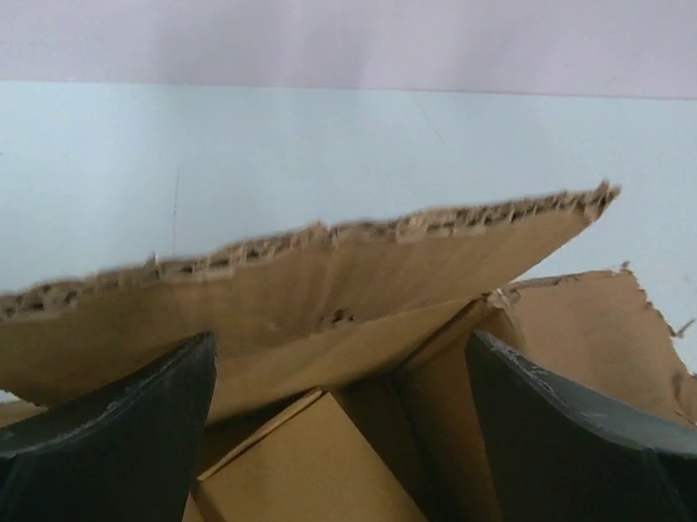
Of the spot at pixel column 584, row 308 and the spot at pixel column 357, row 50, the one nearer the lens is the spot at pixel column 584, row 308.
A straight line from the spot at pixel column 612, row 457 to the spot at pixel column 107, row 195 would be 40.4 centimetres long.
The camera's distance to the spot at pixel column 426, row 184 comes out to 44.8 centimetres.
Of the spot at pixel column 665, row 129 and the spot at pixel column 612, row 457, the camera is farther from the spot at pixel column 665, row 129.
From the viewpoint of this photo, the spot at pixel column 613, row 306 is 23.4 centimetres away.
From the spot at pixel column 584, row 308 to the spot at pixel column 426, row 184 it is 24.4 centimetres.
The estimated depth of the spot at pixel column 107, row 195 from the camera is 38.8 centimetres.
